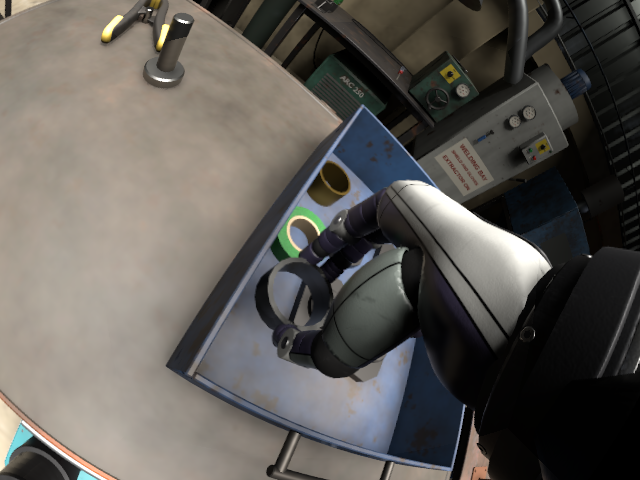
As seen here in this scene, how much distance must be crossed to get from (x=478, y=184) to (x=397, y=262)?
2.109 meters

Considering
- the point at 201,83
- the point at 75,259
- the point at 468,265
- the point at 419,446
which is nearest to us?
the point at 468,265

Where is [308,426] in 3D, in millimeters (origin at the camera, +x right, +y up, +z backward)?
(-10, -169, -213)

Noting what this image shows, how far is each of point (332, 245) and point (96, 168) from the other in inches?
8.39

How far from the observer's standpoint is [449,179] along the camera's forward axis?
1.875 metres

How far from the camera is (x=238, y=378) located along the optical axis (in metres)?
0.197

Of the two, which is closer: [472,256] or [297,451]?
[472,256]

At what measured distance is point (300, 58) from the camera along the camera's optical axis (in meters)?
2.170

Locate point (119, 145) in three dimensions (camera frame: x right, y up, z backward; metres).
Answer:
(-0.187, 0.088, -0.202)

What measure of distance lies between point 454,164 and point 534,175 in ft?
3.832

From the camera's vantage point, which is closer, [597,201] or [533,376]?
[533,376]

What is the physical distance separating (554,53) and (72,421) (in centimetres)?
274.9

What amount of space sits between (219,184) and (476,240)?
24.5 centimetres

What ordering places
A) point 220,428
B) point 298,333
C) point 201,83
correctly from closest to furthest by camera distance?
point 298,333 < point 220,428 < point 201,83

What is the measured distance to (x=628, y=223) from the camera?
1.826 metres

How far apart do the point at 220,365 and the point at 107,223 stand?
0.145 metres

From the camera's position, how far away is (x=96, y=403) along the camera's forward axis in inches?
4.91

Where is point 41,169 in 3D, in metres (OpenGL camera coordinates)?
(-0.236, 0.060, -0.145)

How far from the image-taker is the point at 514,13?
1.015 metres

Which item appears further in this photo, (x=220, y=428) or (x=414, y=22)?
(x=414, y=22)

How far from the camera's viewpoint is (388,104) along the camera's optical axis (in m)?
2.136

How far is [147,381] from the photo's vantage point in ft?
0.512

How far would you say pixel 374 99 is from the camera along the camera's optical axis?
160.3 centimetres
